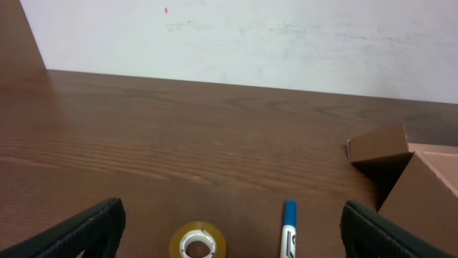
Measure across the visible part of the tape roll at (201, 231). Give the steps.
Physical span ≈ 5.2 cm
Edges: (172, 239), (224, 239)
Span in pixels = 224 - 172 = 52 px
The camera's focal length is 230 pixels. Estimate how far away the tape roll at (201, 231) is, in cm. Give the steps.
Depth = focal length × physical span / span in pixels = 230 × 5.2 / 52 = 23.0 cm
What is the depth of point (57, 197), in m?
0.287
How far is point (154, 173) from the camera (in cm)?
33.0
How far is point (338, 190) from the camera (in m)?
0.319
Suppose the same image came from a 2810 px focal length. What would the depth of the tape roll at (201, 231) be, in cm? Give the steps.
Depth = focal length × physical span / span in pixels = 2810 × 5.2 / 52 = 281.0 cm
